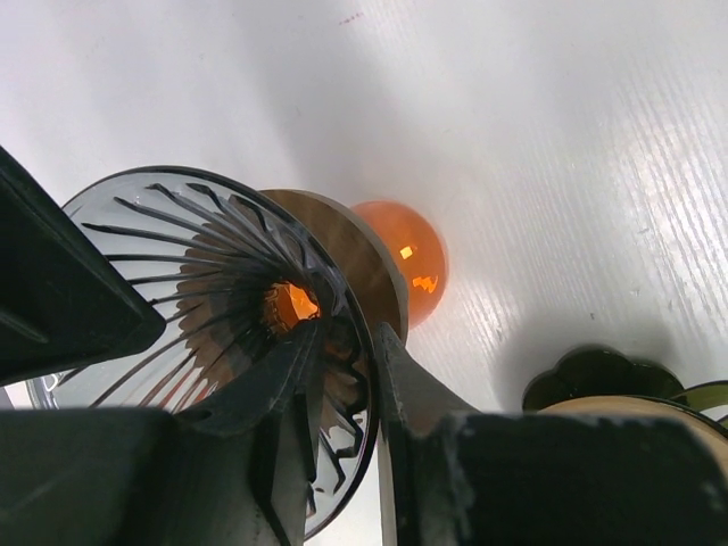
In camera coordinates, the spot at (x=239, y=75) has a depth of 31.0 cm.
The spot at (x=230, y=320) appears at a camera distance of 17.9 cm.
In this image, the depth of the spot at (x=612, y=185) is roughly 25.3 cm.
As the crow flies, the spot at (x=239, y=75) to the spot at (x=578, y=25) is 21.7 cm.
From the lens, the spot at (x=399, y=345) is about 11.6 cm away.
The direct distance between the spot at (x=683, y=17) and the spot at (x=612, y=185) works out to 8.9 cm.
Going straight from the spot at (x=230, y=320) to the spot at (x=399, y=345) covers 9.0 cm.
